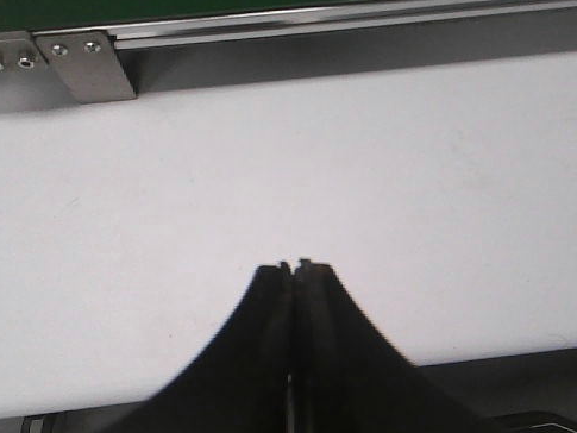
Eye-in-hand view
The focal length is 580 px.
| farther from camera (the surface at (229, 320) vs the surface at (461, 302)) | The surface at (461, 302) |
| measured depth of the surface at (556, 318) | 31.0cm |
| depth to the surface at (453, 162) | 33.4cm |
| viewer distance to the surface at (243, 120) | 33.9cm |
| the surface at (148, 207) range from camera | 32.3cm |
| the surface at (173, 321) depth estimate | 30.7cm |
